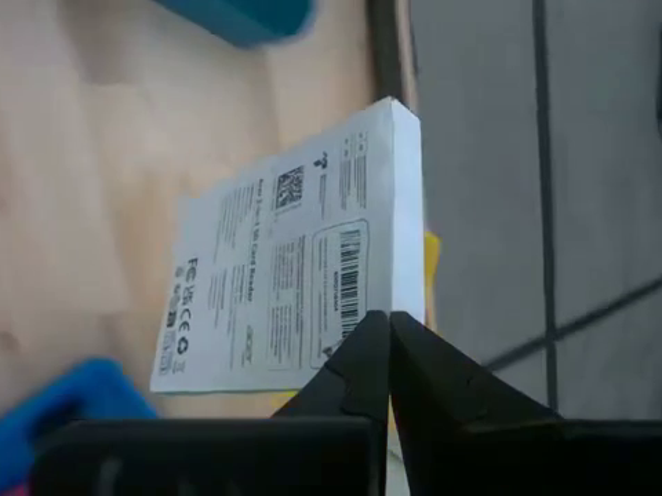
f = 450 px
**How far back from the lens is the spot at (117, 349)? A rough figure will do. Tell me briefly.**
Close to 32 centimetres.

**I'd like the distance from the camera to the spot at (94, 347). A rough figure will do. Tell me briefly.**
It's 31 centimetres away.

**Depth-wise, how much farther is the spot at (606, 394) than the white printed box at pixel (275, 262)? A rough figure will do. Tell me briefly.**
Approximately 209 centimetres.

